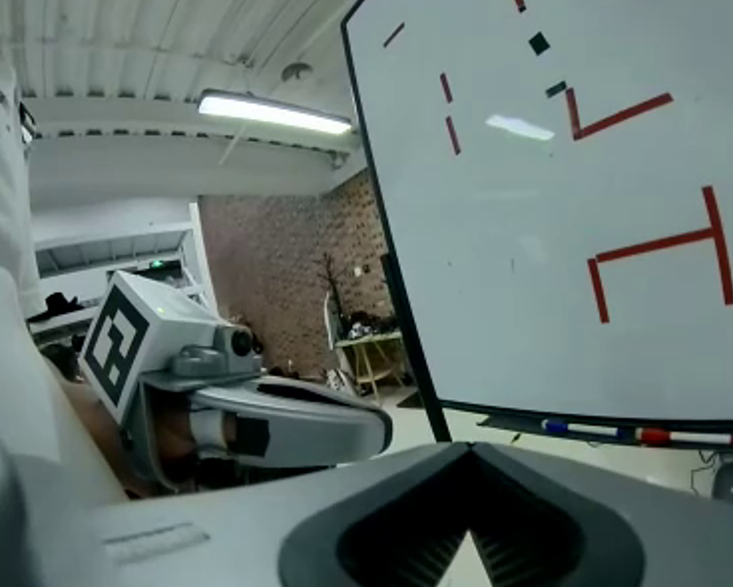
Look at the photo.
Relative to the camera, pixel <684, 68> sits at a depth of 0.138 m.
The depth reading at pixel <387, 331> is 3.114 m.
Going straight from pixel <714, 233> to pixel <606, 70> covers 0.214 m.
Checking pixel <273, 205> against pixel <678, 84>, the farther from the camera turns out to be pixel <273, 205>.
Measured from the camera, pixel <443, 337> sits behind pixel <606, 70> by 0.319 m.
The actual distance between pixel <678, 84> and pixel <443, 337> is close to 0.500 m.
